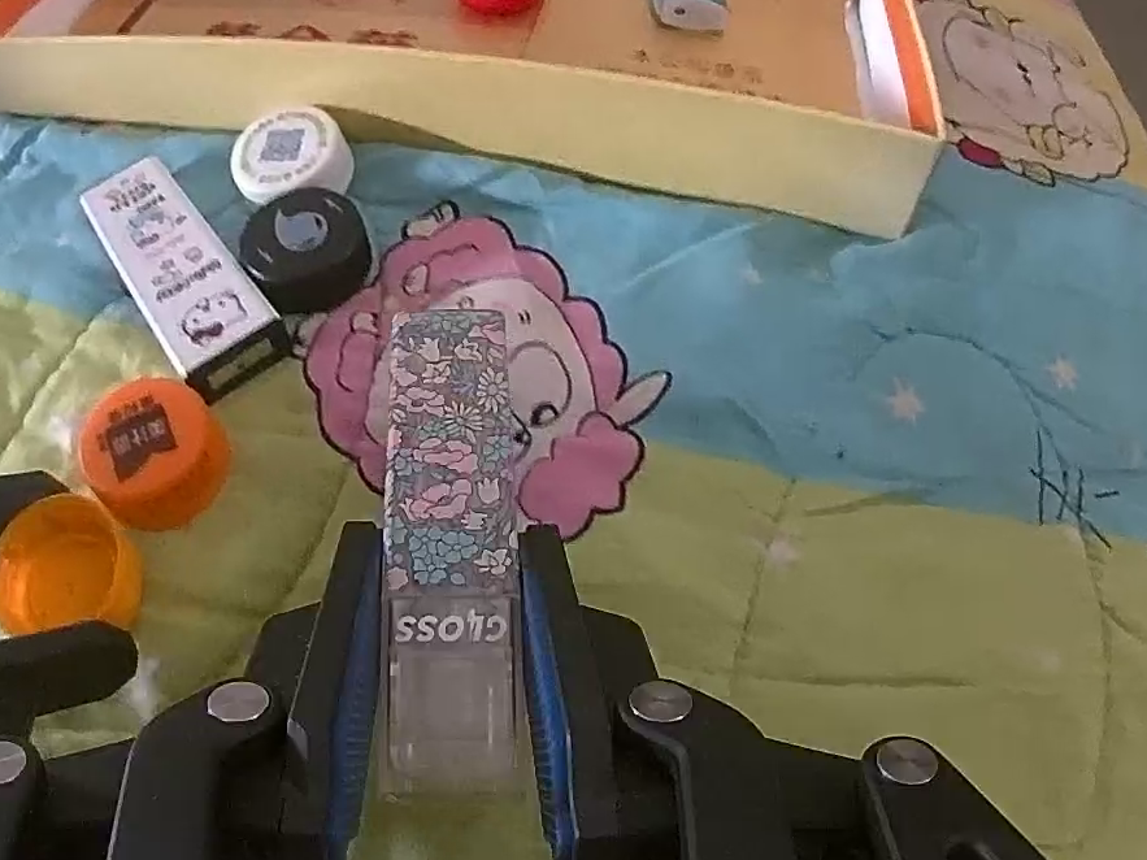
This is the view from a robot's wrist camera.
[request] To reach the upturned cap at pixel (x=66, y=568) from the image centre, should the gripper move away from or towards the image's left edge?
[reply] towards
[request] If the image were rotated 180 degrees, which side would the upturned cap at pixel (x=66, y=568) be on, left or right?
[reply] right
